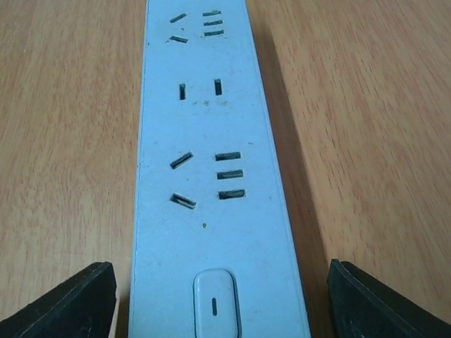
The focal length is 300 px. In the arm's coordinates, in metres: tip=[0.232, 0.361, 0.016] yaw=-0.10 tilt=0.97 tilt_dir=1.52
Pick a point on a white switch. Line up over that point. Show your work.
White switch: at (215, 300)
Spot straight below the gripper: (220, 279)
Gap right in the image ≈ 0.000 m
Gap up in the image ≈ -0.009 m
Image right, in the arm's axes = (cos(yaw), sin(yaw)) = (cos(-0.10), sin(-0.10)) = (0.995, -0.100)
Image up, in the arm's axes = (-sin(yaw), cos(yaw)) = (0.100, 0.995)
Move = gap right × image right + gap up × image up = 0.000 × (0.995, -0.100) + (-0.009) × (0.100, 0.995) = (-0.001, -0.009) m
Goal = tip + move = (0.232, 0.361) + (-0.001, -0.009) = (0.231, 0.352) m
Length of the move = √((-0.001)² + (-0.009)²) = 0.009 m
Lined up to begin with (within 0.02 m)? 0.009 < 0.02, so yes
